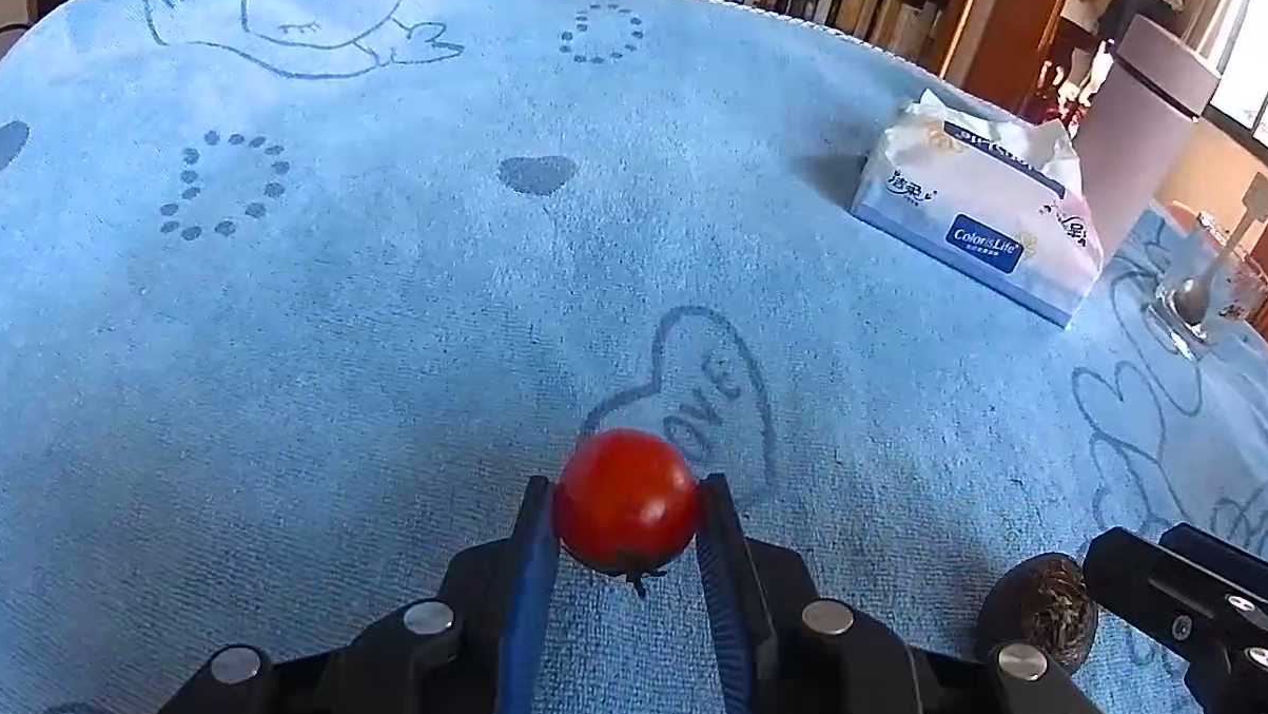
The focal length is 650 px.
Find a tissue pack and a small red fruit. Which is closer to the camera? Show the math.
Tissue pack: at (988, 196), depth ≈ 25.7 cm
Small red fruit: at (624, 510), depth ≈ 10.8 cm
Comparison: 10.8 < 25.7
Answer: small red fruit
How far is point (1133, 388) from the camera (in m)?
0.244
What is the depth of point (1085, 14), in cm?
334.8
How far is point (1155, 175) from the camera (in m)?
0.278
